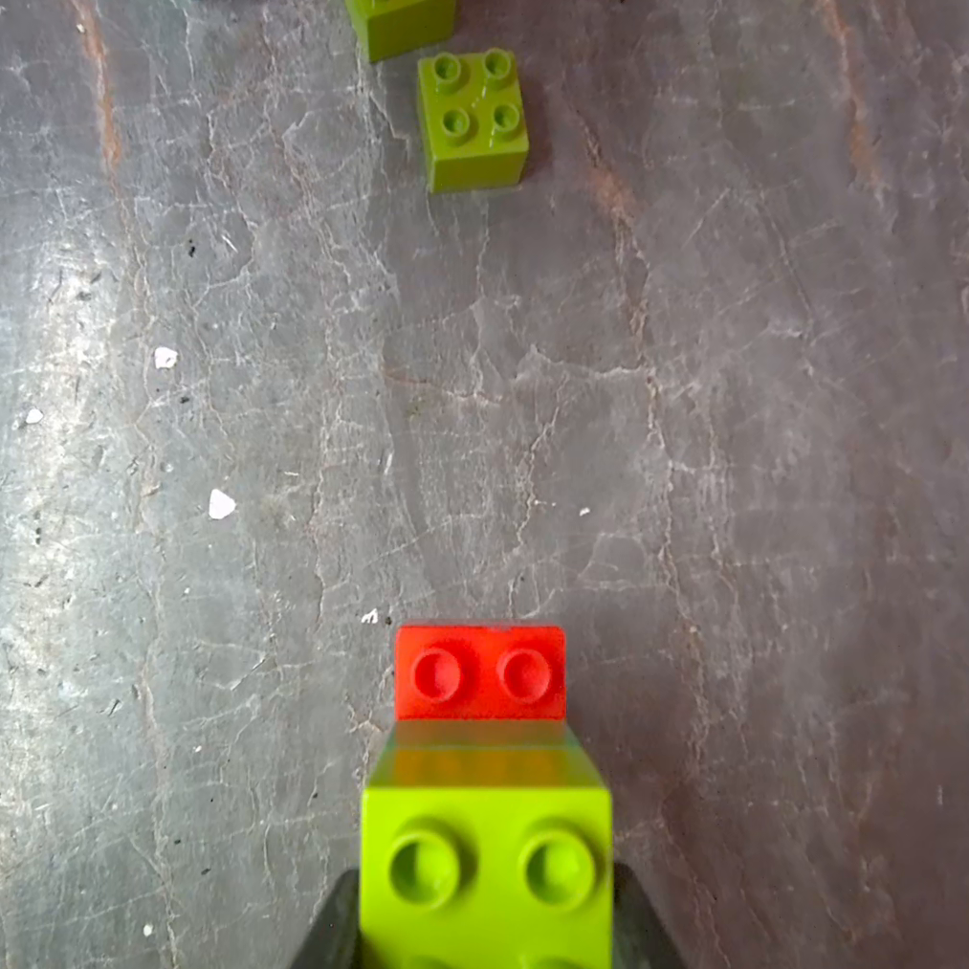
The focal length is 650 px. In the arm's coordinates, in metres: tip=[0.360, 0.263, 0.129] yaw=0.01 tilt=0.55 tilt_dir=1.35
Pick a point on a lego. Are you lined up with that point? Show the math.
Lego: pixel (473, 116)
Going straight down, the gripper lands at: (471, 903)
Error right in the picture ≈ 0.013 m
Error up in the picture ≈ 0.183 m
Picture right, in the arm's axes = (cos(yaw), sin(yaw)) = (cos(0.01), sin(0.01)) = (1.000, 0.010)
Picture up, in the arm's axes = (-sin(yaw), cos(yaw)) = (-0.010, 1.000)
Move = error right × picture right + error up × picture up = 0.013 × (1.000, 0.010) + 0.183 × (-0.010, 1.000) = (0.011, 0.183) m
Goal = tip + move = (0.360, 0.263) + (0.011, 0.183) = (0.371, 0.446) m
Distance to move = √(0.011² + 0.183²) = 0.183 m
Lined up (within 0.02 m)? 0.183 ≥ 0.02, so no
